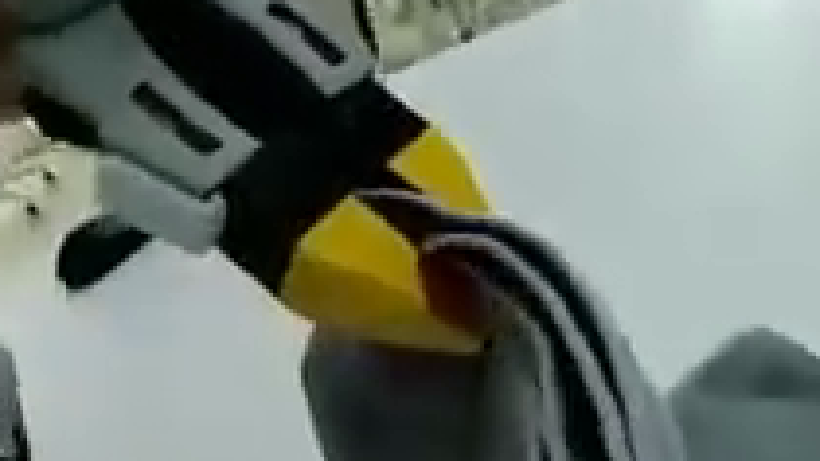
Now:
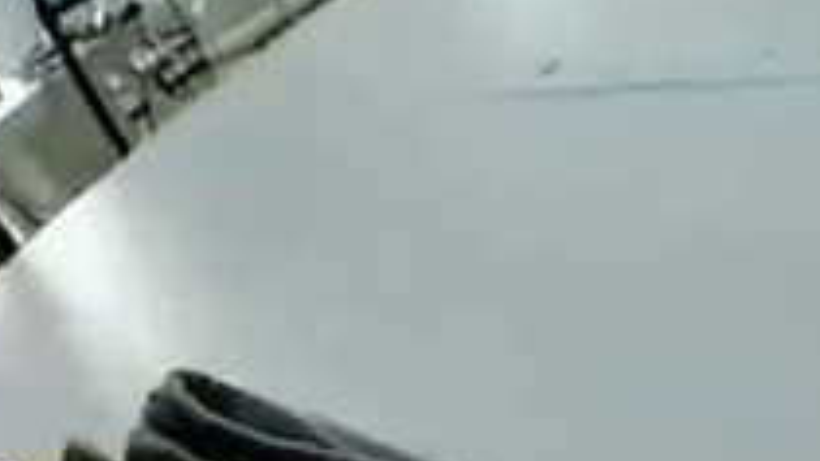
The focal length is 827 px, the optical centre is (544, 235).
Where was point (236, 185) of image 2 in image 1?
[603, 113]
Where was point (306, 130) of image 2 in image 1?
[666, 87]
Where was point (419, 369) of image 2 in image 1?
[811, 305]
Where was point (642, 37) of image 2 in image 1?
out of view
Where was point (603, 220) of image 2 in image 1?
out of view
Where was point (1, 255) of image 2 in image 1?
hidden
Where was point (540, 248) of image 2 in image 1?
out of view
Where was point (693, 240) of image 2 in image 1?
out of view
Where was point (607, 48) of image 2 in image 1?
out of view
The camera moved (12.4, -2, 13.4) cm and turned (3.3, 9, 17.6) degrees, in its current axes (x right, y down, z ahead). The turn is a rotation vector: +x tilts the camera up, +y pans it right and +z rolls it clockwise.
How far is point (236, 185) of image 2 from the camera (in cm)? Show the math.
Same point in image 1: (603, 113)
Lens distortion: too large to triangulate
Depth by eye ≈ 51.9 cm
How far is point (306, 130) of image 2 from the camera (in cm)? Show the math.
Same point in image 1: (666, 87)
Lens distortion: too large to triangulate
Depth by eye ≈ 54.9 cm
